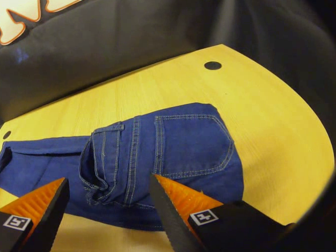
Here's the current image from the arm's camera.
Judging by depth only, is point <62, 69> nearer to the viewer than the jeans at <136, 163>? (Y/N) N
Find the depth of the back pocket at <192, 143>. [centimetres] I'd estimate 24.6 centimetres.
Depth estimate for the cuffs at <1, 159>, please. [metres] It's 0.262 metres away.
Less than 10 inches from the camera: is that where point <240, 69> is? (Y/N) N
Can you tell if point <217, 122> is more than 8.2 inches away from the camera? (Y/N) Y
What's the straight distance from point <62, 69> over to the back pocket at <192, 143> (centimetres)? About 44.7 centimetres apart.
